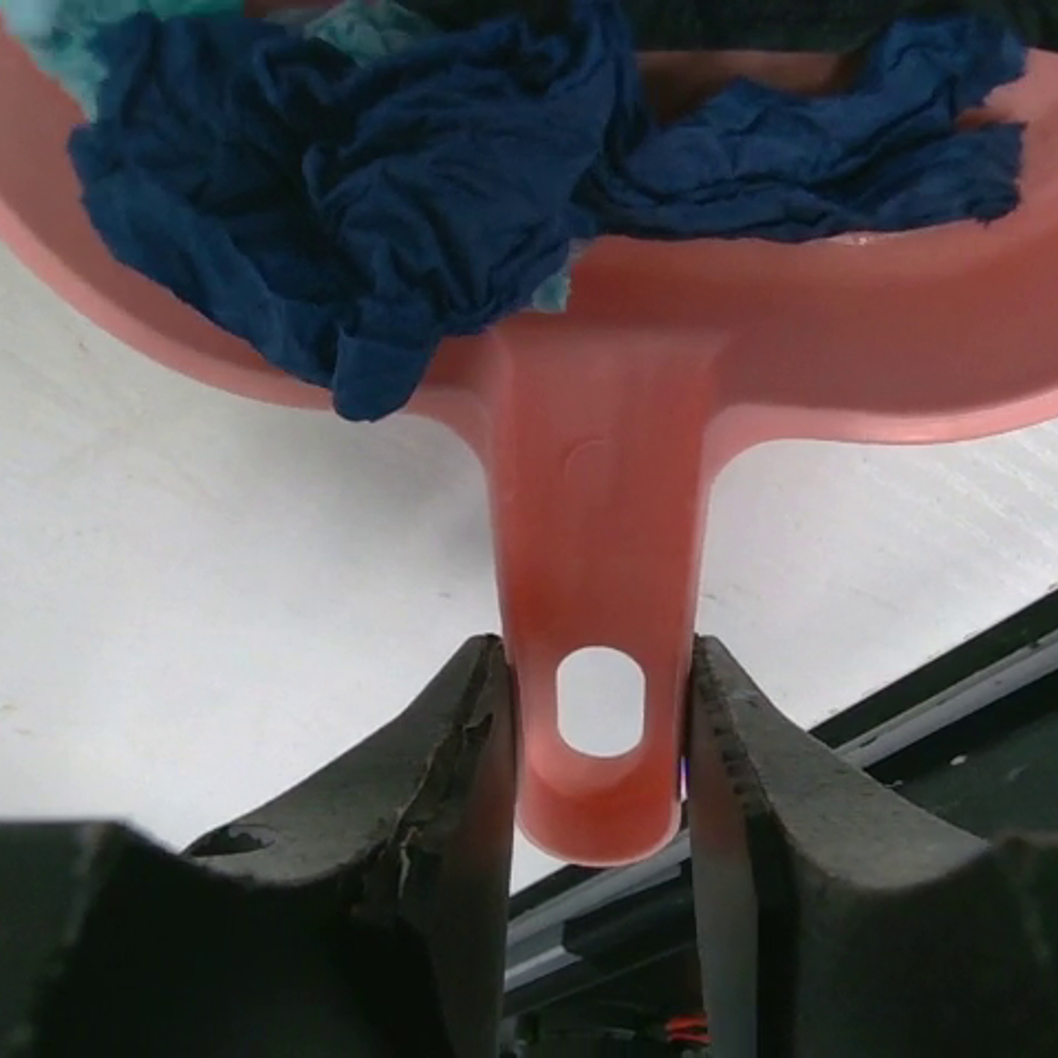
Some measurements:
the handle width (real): 1.0 in
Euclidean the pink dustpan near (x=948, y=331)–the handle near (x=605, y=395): 1.7 in
